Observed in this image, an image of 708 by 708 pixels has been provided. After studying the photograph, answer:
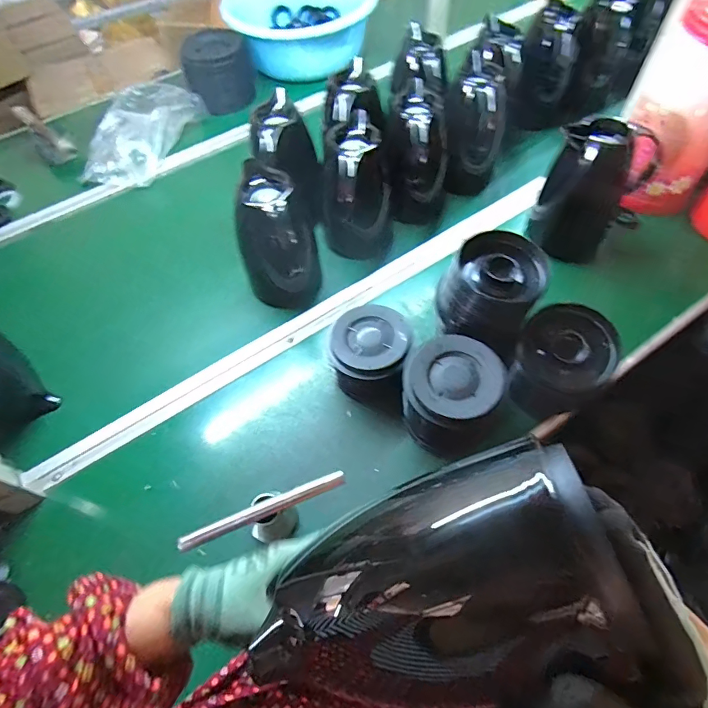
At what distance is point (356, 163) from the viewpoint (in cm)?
65.5

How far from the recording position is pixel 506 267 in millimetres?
595

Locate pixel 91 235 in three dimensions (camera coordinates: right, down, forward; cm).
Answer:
(-48.6, -21.9, 82.6)

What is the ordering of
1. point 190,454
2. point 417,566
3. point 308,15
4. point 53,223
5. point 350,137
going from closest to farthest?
point 417,566
point 190,454
point 350,137
point 53,223
point 308,15

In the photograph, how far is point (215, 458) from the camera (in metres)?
0.63

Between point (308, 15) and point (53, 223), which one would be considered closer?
point (53, 223)

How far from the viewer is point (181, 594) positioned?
34.8 centimetres

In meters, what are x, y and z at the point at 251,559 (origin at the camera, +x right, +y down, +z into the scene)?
(-0.084, 0.168, 0.365)

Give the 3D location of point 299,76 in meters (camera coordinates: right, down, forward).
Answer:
(-0.139, -0.707, 1.137)

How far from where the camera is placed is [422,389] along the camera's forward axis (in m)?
0.54

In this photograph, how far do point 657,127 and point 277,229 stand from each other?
0.64m

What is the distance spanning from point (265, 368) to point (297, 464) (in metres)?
0.17

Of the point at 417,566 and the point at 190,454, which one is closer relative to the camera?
the point at 417,566

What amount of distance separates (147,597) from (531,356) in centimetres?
51.3

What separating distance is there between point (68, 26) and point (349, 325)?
5.149 ft

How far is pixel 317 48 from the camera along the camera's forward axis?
111.4 centimetres

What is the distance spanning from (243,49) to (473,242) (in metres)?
0.82

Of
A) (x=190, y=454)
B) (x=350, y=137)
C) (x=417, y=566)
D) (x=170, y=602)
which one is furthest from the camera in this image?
(x=350, y=137)

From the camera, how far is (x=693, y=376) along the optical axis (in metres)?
0.75

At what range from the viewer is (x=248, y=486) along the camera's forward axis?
614 millimetres

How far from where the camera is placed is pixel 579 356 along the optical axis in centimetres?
58.2

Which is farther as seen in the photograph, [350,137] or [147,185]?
[147,185]

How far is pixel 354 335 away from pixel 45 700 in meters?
0.47
